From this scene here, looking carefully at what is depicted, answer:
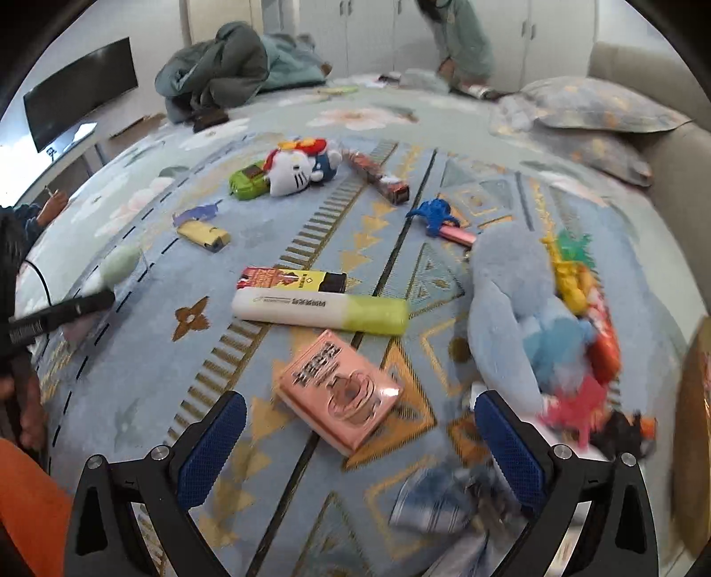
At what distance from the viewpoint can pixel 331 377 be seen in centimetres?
13.7

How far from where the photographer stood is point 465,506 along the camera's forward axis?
10.3 cm

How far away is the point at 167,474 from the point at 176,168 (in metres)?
0.536

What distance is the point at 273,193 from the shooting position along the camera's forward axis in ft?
0.862

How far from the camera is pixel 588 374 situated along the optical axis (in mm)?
111

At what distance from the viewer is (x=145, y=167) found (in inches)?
16.70

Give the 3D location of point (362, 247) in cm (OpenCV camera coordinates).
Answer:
(0.3, -5.5, 22.1)

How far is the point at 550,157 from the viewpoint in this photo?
402mm

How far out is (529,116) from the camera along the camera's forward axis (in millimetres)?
449

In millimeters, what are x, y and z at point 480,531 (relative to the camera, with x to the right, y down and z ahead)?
(59, 107, 92)

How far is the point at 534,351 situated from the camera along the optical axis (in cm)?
12.7

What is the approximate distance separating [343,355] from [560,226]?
0.977 ft

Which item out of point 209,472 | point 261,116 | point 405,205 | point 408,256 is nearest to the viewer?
point 209,472

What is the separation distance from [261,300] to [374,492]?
134 millimetres

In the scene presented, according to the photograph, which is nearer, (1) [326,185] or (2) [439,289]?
(2) [439,289]

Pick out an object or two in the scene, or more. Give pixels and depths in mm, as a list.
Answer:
- pink box [339,393]: 133 mm
- large blue plush [511,311]: 137 mm

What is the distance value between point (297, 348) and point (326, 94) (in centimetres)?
88.3

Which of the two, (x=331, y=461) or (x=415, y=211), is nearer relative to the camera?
(x=331, y=461)
